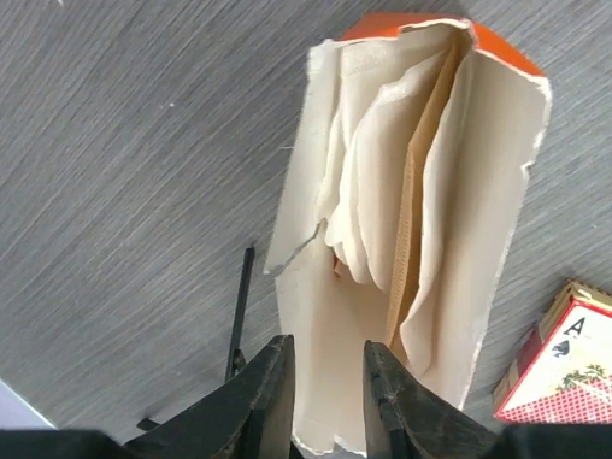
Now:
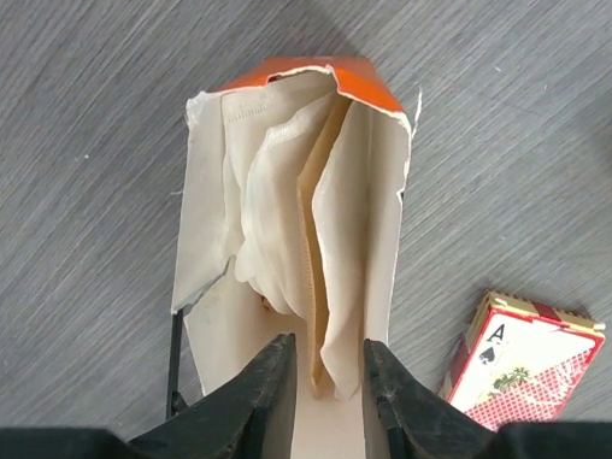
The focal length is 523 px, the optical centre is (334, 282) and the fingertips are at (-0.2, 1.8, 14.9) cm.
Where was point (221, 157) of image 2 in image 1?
[331, 112]
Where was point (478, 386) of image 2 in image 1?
[547, 378]
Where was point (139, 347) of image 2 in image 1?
[204, 301]
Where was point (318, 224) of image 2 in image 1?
[425, 193]
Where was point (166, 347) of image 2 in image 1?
[231, 304]
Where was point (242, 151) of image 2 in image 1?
[352, 107]
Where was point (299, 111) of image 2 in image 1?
[408, 71]
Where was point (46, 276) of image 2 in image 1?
[121, 222]
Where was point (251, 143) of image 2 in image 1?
[361, 101]
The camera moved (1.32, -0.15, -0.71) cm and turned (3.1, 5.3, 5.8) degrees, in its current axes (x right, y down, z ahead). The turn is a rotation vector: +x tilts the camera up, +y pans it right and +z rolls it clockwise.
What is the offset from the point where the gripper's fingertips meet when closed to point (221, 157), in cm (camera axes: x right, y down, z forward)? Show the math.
Same point in image 1: (331, 112)
Lens distortion: small
With the camera's turn undone = (331, 112) rotated by (-3.1, -5.3, -5.8) degrees = (267, 145)
Parallax in x = 267 − 221 = 46 px
Pixels from centre = 267 − 334 = -67 px
Depth = (focal length × move right − pixels from centre × move ahead) / parallax = (523 × 1.32 − (-67) × (-0.71)) / 46 = (690.36 − 47.57) / 46 = 642.79 / 46 = 14.0 cm
Right of the camera = (x − centre x) × depth / focal length = (221 − 334) × 14.0 / 523 = -3.0 cm
Down from the camera = (y − centre y) × depth / focal length = (157 − 282) × 14.0 / 523 = -3.3 cm
From the fingertips = (right, down, depth) − fingertips = (-3.0, -3.3, 14.0) − (-0.2, 1.8, 14.9) = (-2.8, -5.1, -0.9) cm
Would the fingertips close on that exact spot? no
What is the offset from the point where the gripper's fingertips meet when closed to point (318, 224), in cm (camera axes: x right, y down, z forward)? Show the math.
Same point in image 1: (425, 193)
Lens distortion: small
With the camera's turn undone = (425, 193) rotated by (-3.1, -5.3, -5.8) degrees = (368, 217)
Parallax in x = 368 − 318 = 50 px
Pixels from centre = 368 − 334 = 34 px
Depth = (focal length × move right − pixels from centre × move ahead) / parallax = (523 × 1.32 − 34 × (-0.71)) / 50 = (690.36 − (-24.14)) / 50 = 714.5 / 50 = 14.3 cm
Right of the camera = (x − centre x) × depth / focal length = (318 − 334) × 14.3 / 523 = -0.4 cm
Down from the camera = (y − centre y) × depth / focal length = (224 − 282) × 14.3 / 523 = -1.6 cm
From the fingertips = (right, down, depth) − fingertips = (-0.4, -1.6, 14.3) − (-0.2, 1.8, 14.9) = (-0.2, -3.4, -0.6) cm
Would the fingertips close on that exact spot? no
